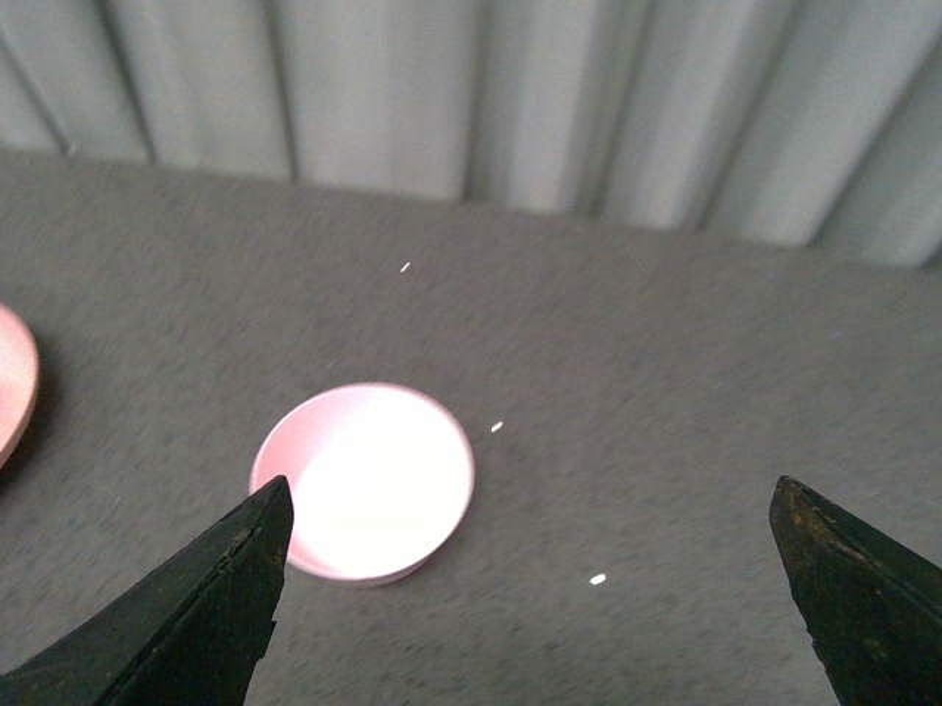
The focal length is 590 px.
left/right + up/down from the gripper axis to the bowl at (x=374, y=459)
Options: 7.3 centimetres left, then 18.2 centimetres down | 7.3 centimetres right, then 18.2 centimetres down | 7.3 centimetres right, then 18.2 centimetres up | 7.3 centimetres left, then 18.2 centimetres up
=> 7.3 centimetres left, then 18.2 centimetres down
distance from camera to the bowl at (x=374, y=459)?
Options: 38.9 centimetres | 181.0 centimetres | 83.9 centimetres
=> 38.9 centimetres
